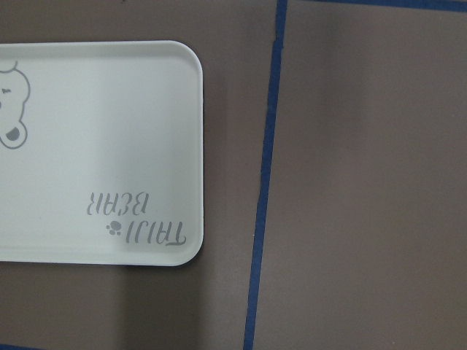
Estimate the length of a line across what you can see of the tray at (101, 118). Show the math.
Actual span ≈ 22.8 cm
Opposite edges: (101, 42), (101, 263)
Span in the image = 263 - 42 = 221 px
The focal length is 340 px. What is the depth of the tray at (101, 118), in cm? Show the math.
Distance = focal length * actual span / span in the image = 340 * 22.8 / 221 = 35.1 cm
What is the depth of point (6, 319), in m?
0.371
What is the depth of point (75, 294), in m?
0.365
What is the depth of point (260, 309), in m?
0.355
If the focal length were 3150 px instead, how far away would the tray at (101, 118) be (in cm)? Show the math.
Distance = focal length * actual span / span in the image = 3150 * 22.8 / 221 = 325.0 cm
